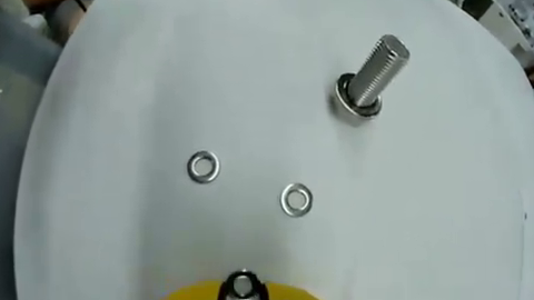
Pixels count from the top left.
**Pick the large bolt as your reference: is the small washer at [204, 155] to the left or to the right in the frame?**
left

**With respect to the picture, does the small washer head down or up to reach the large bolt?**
up

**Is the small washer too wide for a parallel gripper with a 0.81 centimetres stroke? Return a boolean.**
true

